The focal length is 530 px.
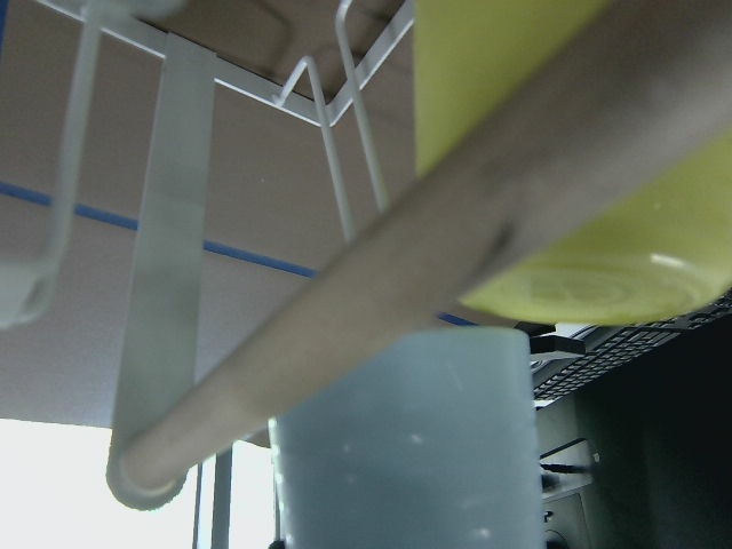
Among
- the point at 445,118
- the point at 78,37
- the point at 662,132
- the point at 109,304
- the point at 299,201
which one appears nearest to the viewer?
the point at 662,132

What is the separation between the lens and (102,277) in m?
0.356

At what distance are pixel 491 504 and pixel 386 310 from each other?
6.8 centimetres

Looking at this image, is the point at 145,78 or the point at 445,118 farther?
the point at 145,78

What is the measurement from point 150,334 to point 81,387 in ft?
1.433

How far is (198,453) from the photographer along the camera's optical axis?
0.338ft

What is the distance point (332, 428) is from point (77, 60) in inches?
7.66

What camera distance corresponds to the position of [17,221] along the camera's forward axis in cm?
30.1

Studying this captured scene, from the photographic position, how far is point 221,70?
22.2 centimetres

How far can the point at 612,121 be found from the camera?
50 mm

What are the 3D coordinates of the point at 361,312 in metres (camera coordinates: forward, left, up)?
(0.062, 0.001, -0.005)

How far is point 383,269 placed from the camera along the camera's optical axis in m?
0.058

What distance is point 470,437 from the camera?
0.351 ft

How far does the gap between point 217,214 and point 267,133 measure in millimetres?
72

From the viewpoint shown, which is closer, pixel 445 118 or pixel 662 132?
pixel 662 132

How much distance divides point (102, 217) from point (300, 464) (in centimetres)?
24.7

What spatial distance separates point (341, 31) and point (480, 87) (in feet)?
0.397

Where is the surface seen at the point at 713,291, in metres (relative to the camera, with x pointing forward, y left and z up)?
(0.091, -0.060, -0.003)

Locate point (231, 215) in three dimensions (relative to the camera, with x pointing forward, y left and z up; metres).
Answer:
(0.313, 0.080, 0.034)

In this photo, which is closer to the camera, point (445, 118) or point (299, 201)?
point (445, 118)

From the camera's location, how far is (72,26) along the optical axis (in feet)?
0.677

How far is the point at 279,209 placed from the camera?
31.2 centimetres

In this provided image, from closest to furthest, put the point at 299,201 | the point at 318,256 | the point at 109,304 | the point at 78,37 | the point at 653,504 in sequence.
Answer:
1. the point at 78,37
2. the point at 299,201
3. the point at 318,256
4. the point at 109,304
5. the point at 653,504
